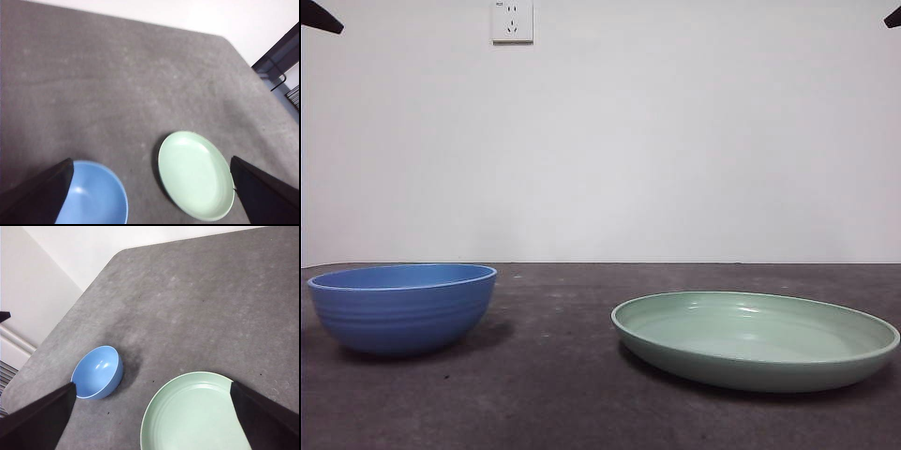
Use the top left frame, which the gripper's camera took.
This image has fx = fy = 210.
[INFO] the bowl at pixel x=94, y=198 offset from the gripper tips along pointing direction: 177 millimeters
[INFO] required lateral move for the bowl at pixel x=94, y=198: left
